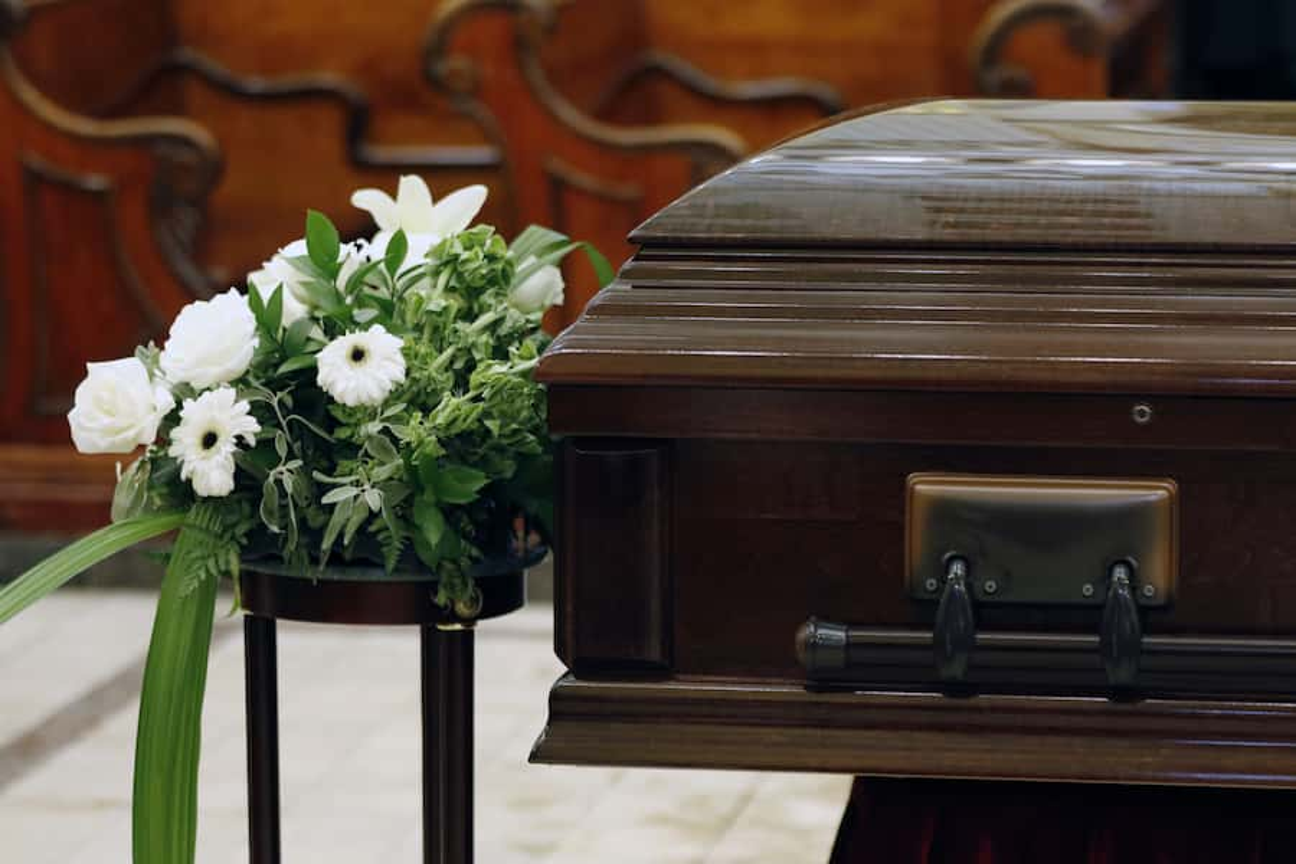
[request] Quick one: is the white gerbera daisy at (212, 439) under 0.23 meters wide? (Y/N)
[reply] Y
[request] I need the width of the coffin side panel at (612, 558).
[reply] 0.08 meters
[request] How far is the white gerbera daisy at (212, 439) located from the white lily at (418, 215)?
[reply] 0.39 meters
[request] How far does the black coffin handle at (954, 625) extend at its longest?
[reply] 0.09 meters
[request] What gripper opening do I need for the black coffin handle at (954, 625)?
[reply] 0.03 meters
